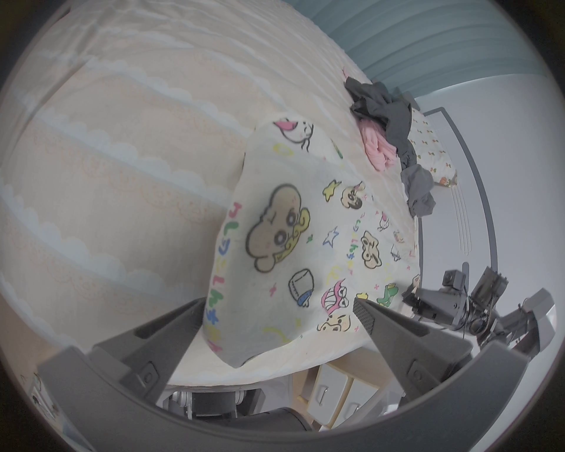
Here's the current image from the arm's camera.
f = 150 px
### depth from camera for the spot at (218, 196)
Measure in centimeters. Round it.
11 cm

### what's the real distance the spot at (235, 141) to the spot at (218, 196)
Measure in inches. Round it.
2 in

